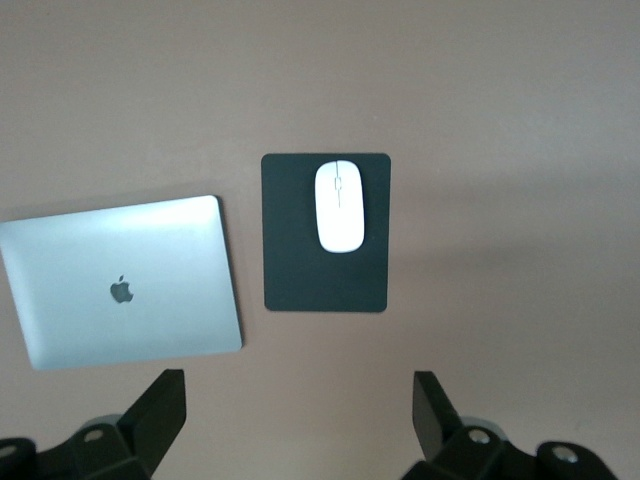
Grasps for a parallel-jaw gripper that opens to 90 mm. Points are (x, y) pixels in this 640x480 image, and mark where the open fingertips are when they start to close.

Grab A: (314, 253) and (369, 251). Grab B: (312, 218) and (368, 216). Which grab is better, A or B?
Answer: B

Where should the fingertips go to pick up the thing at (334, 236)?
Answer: [[309, 208], [370, 204]]

